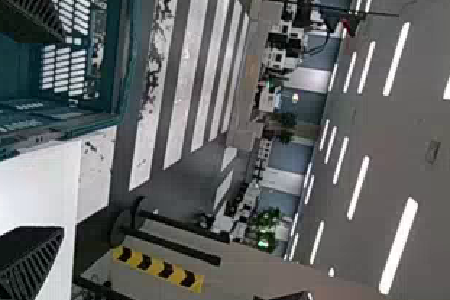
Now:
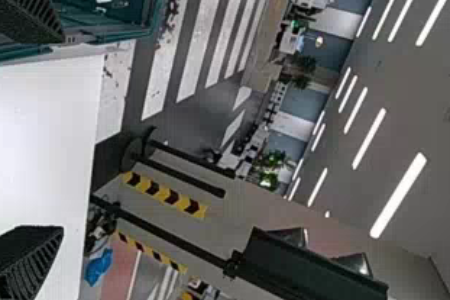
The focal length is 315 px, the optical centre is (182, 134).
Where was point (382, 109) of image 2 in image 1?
[366, 157]
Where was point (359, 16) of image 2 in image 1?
[328, 72]
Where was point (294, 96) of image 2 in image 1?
[280, 151]
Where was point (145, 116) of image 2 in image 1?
[132, 186]
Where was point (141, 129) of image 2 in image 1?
[129, 200]
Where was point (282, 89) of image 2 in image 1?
[267, 145]
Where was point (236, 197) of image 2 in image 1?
[233, 264]
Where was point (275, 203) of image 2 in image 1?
[275, 266]
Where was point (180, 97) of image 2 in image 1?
[166, 164]
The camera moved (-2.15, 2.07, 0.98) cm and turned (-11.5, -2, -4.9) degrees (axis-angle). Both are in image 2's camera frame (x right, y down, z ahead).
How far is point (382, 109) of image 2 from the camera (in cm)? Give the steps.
In image 1: (366, 157)
Lens distortion: small
Corrected for the turn = (366, 157) rotated by (11.5, 2, 4.9) degrees = (381, 110)
Disparity in x = 381 - 382 = -1 px, too small to triangulate
Depth by eye ≈ 571.0 cm
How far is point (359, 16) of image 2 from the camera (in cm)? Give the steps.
In image 1: (328, 72)
Lens distortion: small
Corrected for the turn = (328, 72) rotated by (11.5, 2, 4.9) degrees = (359, 16)
Disparity in x = 359 - 359 = 0 px, too small to triangulate
Depth by eye ≈ 1284.6 cm
